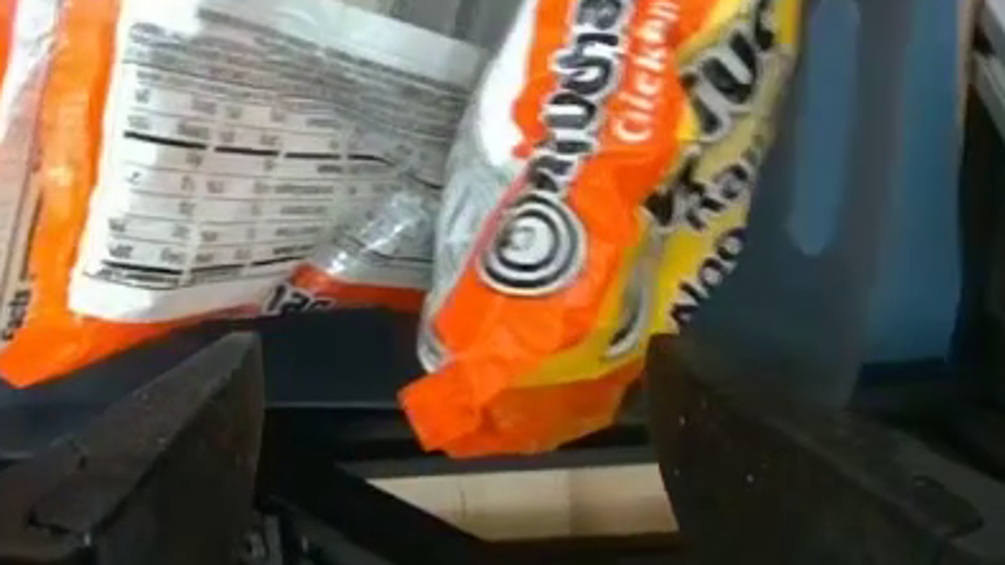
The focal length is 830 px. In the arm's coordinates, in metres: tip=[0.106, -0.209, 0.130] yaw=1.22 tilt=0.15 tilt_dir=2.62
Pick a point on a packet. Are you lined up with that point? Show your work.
Packet: at (614, 136)
Going straight down, the gripper lands at: (455, 362)
Offset right in the picture ≈ 0.022 m
Offset up in the picture ≈ 0.029 m
Picture right, in the arm's axes = (cos(yaw), sin(yaw)) = (cos(1.22), sin(1.22)) = (0.344, 0.939)
Picture up, in the arm's axes = (-sin(yaw), cos(yaw)) = (-0.939, 0.344)
Move = offset right × picture right + offset up × picture up = 0.022 × (0.344, 0.939) + 0.029 × (-0.939, 0.344) = (-0.020, 0.031) m
Target = tip + move = (0.106, -0.209) + (-0.020, 0.031) = (0.086, -0.178) m
Distance to move = √((-0.020)² + 0.031²) = 0.037 m
Lined up (within 0.02 m)? 0.037 ≥ 0.02, so no
